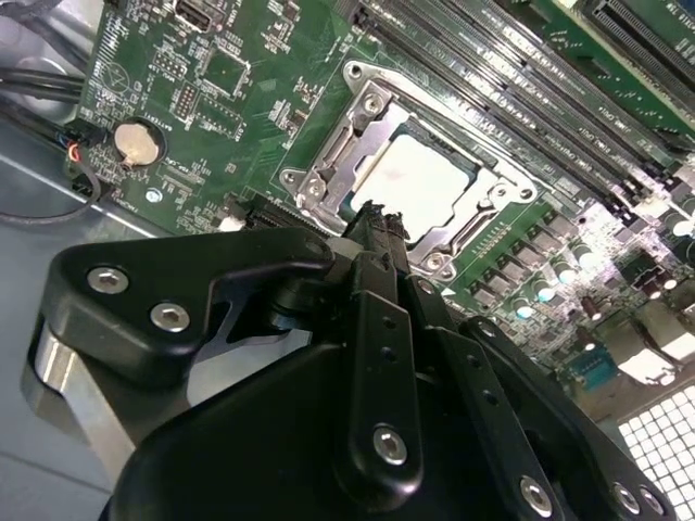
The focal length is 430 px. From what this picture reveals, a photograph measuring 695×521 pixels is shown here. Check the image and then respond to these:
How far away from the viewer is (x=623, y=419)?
0.224 metres

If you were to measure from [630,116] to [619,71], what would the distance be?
0.134 ft

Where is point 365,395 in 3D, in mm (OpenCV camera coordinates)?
(3, 22, 69)

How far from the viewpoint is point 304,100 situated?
0.595ft

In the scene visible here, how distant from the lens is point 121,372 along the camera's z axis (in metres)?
0.068

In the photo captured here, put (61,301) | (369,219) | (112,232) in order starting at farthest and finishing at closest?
(112,232) → (369,219) → (61,301)

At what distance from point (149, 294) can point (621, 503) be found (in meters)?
0.090

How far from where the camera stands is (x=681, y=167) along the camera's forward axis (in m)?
0.175

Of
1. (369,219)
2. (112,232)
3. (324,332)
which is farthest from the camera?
(112,232)

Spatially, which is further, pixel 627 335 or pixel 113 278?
pixel 627 335

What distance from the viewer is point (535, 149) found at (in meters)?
0.184

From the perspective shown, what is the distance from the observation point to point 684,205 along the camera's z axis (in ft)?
0.629

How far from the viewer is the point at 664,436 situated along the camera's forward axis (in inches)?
8.03

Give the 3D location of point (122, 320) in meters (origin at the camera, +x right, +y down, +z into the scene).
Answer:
(-0.034, 0.010, 0.066)

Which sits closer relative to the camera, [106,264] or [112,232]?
[106,264]

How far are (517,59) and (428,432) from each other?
0.147 m

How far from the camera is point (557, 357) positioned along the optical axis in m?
0.251

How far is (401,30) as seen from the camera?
0.162m

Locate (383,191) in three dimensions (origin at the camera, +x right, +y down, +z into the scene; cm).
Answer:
(1.7, -3.0, 19.3)

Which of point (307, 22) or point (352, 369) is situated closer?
point (352, 369)

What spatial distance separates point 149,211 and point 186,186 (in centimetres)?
2.7

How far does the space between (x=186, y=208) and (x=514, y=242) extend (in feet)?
0.536

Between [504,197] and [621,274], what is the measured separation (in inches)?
3.13
